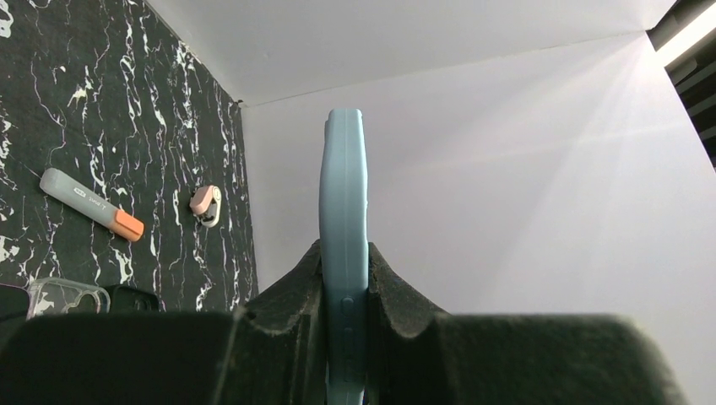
what depth is the surface at (155, 316) at
0.034 meters.

Is the surface at (651, 299) more distant from the camera than 0.4 meters? Yes or no?
Yes.

What depth would a depth sensor at the camera report for the surface at (532, 345)?
0.032 meters.

Which sits further from the lens, the surface at (202, 72) or the surface at (38, 36)?
The surface at (202, 72).

the surface at (271, 102) or the surface at (602, 301) nearer to camera
The surface at (602, 301).

Estimate the true distance between the surface at (602, 301) and the surface at (155, 316).
0.873 meters.

How far apart, point to point, are the surface at (651, 299) and the surface at (271, 102)?
0.916 meters.

